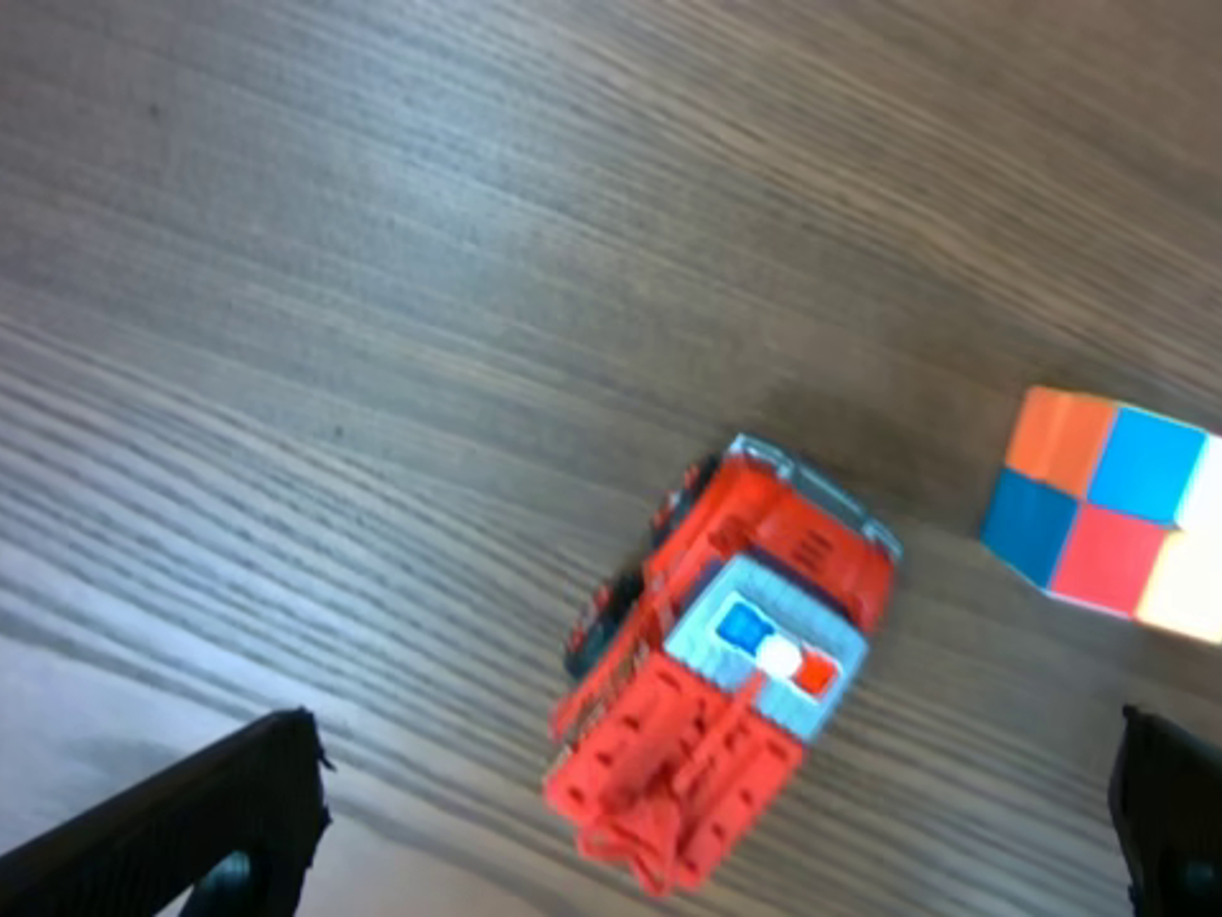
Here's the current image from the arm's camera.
Q1. If this image were shown on a transparent display and viewed from its front, is the multicoloured cube at (x=1136, y=500) to the right or left of the red truck?
A1. Right

Q2. In a horizontally flipped copy of this photo, is the multicoloured cube at (x=1136, y=500) to the right or left of the red truck?
A2. Left

